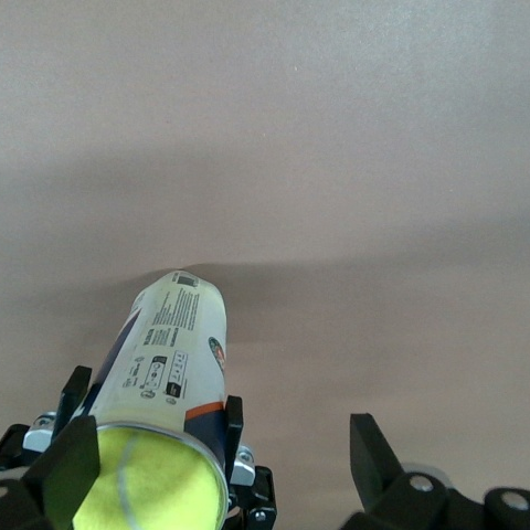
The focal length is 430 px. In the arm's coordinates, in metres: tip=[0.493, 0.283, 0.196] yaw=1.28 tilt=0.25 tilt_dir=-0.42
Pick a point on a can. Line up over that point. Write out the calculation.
Can: at (168, 343)
Spot straight below the gripper: (244, 257)
Gap right in the picture ≈ -0.034 m
Gap up in the picture ≈ -0.001 m
Picture right, in the arm's axes = (cos(yaw), sin(yaw)) = (cos(1.28), sin(1.28)) = (0.287, 0.958)
Picture up, in the arm's axes = (-sin(yaw), cos(yaw)) = (-0.958, 0.287)
Move = gap right * picture right + gap up * picture up = -0.034 * (0.287, 0.958) + (-0.001) * (-0.958, 0.287) = (-0.009, -0.033) m
Goal = tip + move = (0.493, 0.283) + (-0.009, -0.033) = (0.484, 0.250) m
Length of the move = sqrt((-0.009)^2 + (-0.033)^2) = 0.034 m
Already lined up (within 0.02 m)? 0.034 >= 0.02, so no
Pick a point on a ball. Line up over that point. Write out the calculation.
Ball: at (146, 486)
Spot straight below the gripper: (244, 257)
Gap right in the picture ≈ -0.028 m
Gap up in the picture ≈ -0.017 m
Picture right, in the arm's axes = (cos(yaw), sin(yaw)) = (cos(1.28), sin(1.28)) = (0.287, 0.958)
Picture up, in the arm's axes = (-sin(yaw), cos(yaw)) = (-0.958, 0.287)
Move = gap right * picture right + gap up * picture up = -0.028 * (0.287, 0.958) + (-0.017) * (-0.958, 0.287) = (0.008, -0.032) m
Goal = tip + move = (0.493, 0.283) + (0.008, -0.032) = (0.501, 0.251) m
Length of the move = sqrt(0.008^2 + (-0.032)^2) = 0.033 m
Already lined up (within 0.02 m)? 0.033 >= 0.02, so no
